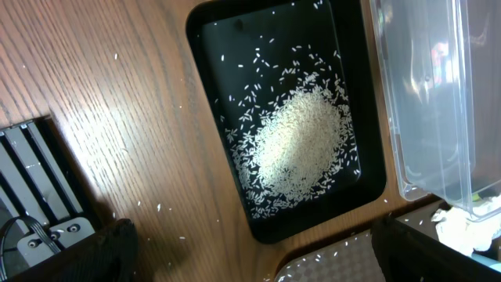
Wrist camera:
How far is the black tray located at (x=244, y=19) in front of your fingers, counting only the direction they point, in cm?
Answer:
Approx. 24.1 centimeters
how far left right up down to get on the black tray
Answer in cm.
Answer:
0.9 centimeters left, then 7.0 centimeters up
